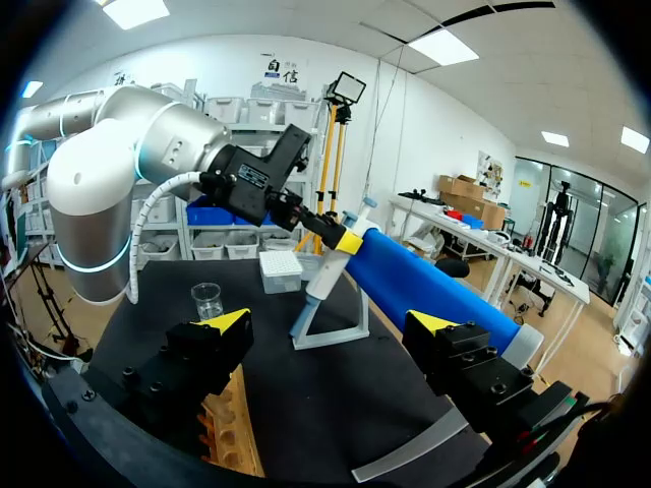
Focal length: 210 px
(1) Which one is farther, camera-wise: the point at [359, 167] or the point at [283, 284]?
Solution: The point at [359, 167] is farther.
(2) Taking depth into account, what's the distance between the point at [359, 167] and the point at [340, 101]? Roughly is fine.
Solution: About 1.1 m, straight-line.
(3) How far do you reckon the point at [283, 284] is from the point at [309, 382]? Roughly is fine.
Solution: 0.3 m or so.
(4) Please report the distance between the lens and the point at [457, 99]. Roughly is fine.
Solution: That's 2.6 m.
